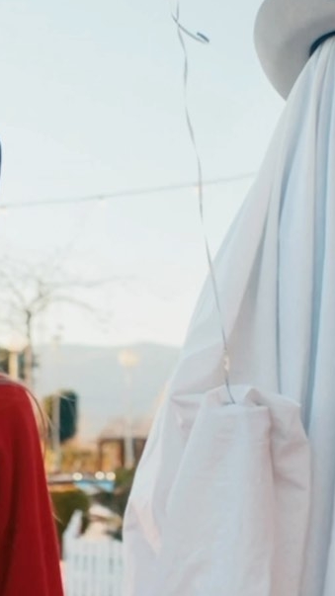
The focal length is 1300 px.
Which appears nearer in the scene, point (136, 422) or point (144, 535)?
point (144, 535)

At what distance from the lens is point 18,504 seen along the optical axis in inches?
88.1

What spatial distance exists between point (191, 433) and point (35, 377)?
26.6 meters

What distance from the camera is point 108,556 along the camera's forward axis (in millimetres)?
14494

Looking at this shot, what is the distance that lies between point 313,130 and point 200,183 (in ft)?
1.18

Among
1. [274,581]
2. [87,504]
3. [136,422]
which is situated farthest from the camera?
[136,422]

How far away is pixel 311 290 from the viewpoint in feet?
8.06

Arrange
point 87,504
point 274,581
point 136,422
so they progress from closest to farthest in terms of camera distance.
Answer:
point 274,581, point 87,504, point 136,422

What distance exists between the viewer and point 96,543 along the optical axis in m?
14.8

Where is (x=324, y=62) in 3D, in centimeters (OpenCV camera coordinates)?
(33, -49, 267)

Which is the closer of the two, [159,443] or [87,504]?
[159,443]

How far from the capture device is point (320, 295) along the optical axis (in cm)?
245

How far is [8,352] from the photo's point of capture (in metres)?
28.2

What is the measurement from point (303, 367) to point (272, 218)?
12.3 inches

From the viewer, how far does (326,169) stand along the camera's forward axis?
100 inches

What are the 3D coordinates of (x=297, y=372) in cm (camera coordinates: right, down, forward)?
(24, 13, 240)

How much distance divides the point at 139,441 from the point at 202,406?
3549cm

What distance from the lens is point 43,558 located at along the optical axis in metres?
2.24

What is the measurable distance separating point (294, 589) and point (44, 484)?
462 millimetres

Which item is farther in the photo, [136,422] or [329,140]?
[136,422]

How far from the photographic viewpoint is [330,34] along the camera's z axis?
270 centimetres

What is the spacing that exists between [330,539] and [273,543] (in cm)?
12

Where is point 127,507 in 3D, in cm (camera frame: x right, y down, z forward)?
(-8, 40, 255)
